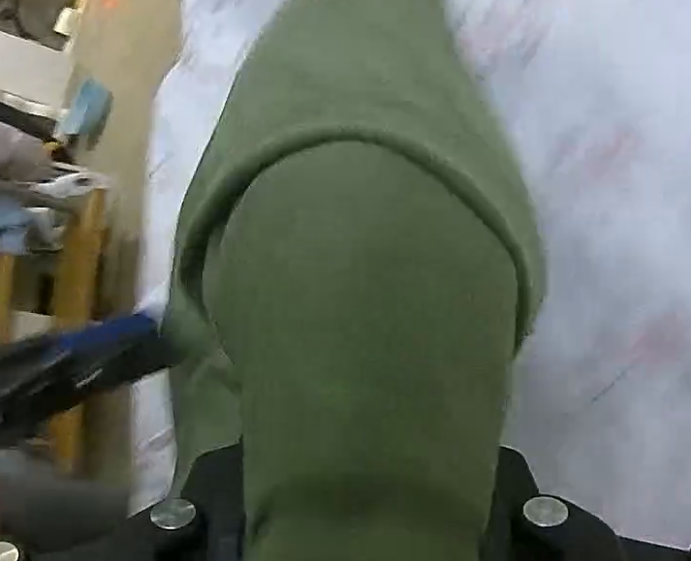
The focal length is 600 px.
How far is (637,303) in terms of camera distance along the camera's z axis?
199mm

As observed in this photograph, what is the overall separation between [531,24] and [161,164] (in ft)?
1.056

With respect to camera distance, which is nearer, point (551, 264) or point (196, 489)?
point (196, 489)

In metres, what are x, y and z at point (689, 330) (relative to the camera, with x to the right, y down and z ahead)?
(0.119, 0.019, 0.182)

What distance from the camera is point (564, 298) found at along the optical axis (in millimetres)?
220

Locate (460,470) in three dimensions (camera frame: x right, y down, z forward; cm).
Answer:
(1.7, 2.8, 8.3)

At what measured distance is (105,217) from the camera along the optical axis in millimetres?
1598

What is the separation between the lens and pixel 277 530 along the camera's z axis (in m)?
0.078

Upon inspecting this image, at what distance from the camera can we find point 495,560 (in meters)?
0.078

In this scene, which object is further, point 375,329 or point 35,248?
point 35,248

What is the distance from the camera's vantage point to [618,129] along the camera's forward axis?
0.700 feet

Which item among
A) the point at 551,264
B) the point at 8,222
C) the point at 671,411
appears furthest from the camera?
the point at 8,222

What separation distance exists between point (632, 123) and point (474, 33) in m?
0.101

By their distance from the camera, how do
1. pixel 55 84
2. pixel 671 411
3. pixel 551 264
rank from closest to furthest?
pixel 671 411, pixel 551 264, pixel 55 84

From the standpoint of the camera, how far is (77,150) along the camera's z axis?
2.043m

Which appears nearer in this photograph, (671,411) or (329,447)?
(329,447)

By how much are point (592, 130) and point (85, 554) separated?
0.739ft

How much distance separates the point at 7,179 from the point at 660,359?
156.4 cm

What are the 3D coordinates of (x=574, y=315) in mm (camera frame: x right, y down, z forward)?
(87, 14, 215)

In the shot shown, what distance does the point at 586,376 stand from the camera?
8.15 inches

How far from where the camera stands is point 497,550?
8.0 cm

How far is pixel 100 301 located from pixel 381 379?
177.0cm

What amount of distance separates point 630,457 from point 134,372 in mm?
195
